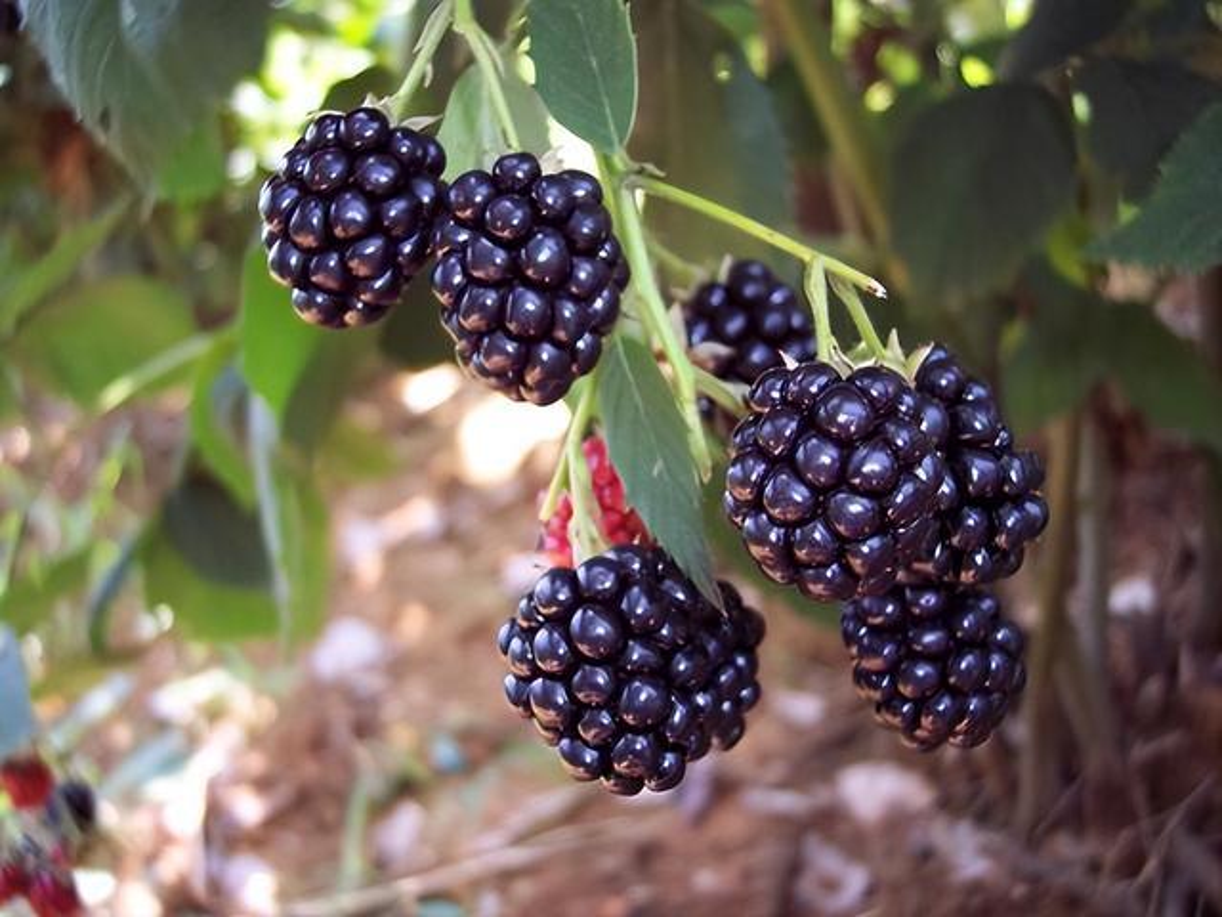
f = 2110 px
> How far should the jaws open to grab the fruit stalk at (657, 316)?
0.3 cm
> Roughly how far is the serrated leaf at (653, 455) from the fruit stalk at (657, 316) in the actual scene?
1.8 cm
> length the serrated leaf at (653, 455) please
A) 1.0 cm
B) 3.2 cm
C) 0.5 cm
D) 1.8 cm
B) 3.2 cm
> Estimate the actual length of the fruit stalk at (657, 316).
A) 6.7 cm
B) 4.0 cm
B) 4.0 cm
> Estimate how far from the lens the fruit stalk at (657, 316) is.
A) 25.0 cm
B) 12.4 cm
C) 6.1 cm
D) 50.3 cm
A) 25.0 cm
